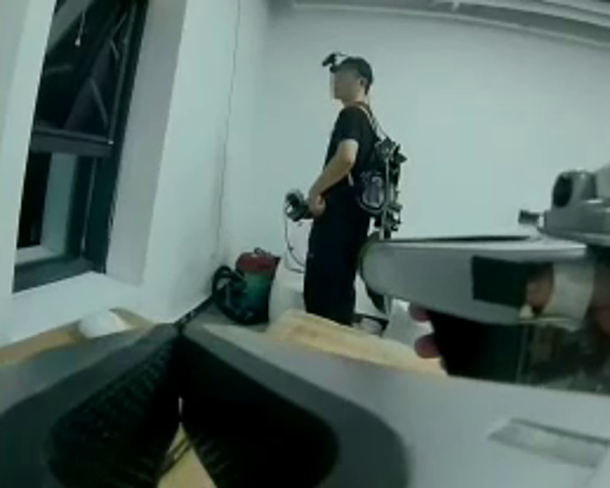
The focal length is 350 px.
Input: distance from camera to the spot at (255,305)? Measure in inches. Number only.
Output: 110.2
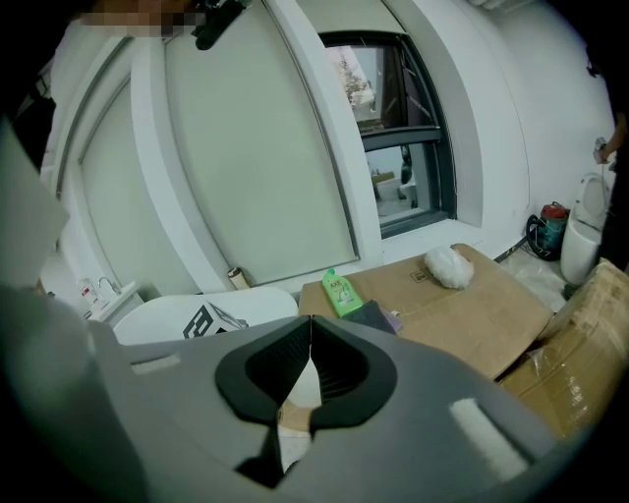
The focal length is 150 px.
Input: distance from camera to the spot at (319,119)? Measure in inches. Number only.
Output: 22.6
